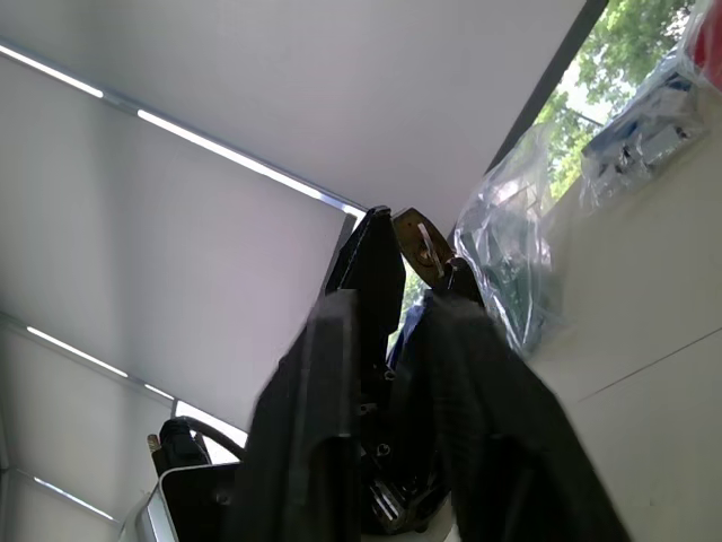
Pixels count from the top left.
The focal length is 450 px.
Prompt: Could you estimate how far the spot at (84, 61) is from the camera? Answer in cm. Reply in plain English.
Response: About 91.9 centimetres.

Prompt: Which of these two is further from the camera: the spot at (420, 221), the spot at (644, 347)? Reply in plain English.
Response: The spot at (644, 347) sits farther back.

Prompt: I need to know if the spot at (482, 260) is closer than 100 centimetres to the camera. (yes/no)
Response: yes

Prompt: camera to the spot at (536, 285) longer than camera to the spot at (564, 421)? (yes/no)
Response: yes

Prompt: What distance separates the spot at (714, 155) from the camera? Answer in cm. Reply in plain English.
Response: The camera is 35.8 centimetres from the spot at (714, 155).

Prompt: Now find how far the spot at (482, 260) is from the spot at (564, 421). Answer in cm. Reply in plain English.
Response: roughly 52.6 centimetres

